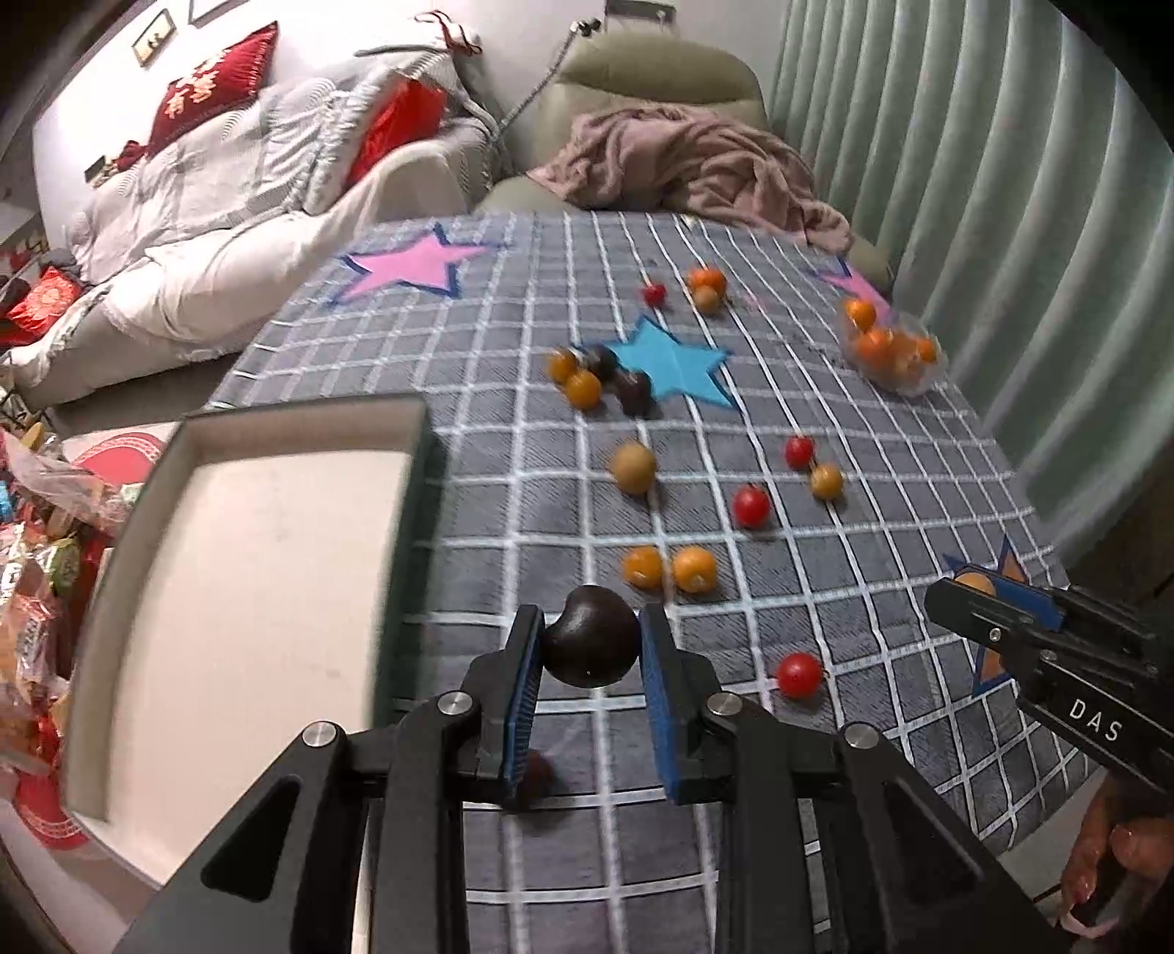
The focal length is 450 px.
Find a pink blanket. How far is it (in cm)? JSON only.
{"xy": [703, 164], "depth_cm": 77.5}
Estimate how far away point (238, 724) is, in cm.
14.8
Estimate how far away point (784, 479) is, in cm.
27.2
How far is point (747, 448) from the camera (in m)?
0.29
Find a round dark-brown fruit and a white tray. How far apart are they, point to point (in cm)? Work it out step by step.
Round dark-brown fruit: at (593, 643), depth ≈ 10.7 cm
White tray: at (242, 617), depth ≈ 18.1 cm
Gap in the image plane ≈ 18.7 cm
Depth gap = 18.1 − 10.7 = 7.4 cm
Straight-line distance = √(gap in the image plane² + depth gap²) = √(18.7² + 7.4²) = 20.1 cm
